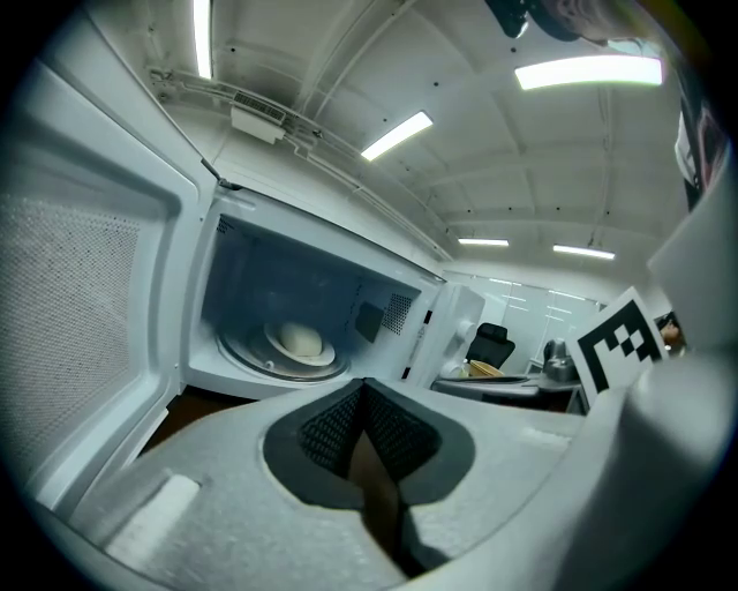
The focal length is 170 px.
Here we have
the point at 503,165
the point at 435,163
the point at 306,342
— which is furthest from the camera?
the point at 435,163

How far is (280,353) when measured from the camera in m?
0.241

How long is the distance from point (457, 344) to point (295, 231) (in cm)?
29.9

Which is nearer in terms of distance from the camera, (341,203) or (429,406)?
(429,406)

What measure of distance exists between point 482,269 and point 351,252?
17.748 feet

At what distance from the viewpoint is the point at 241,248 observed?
31.5 centimetres

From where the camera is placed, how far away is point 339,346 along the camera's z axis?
423 millimetres

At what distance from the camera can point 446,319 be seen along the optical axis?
0.261 metres

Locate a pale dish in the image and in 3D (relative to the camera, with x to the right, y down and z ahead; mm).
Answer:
(303, 341), at (-103, 78, 273)

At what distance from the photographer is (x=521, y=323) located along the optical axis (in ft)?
11.057

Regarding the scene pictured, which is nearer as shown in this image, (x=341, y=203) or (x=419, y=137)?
(x=419, y=137)

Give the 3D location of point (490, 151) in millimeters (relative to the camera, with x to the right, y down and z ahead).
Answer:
(2101, -2415, 2089)

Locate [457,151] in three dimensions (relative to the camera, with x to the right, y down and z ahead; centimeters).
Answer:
(161.2, -253.6, 238.9)

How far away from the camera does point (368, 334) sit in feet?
1.211

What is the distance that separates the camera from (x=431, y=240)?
4.443 meters

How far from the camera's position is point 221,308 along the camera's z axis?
0.920 feet

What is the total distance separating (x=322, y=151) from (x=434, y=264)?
13.839ft

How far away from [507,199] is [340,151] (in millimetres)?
3604
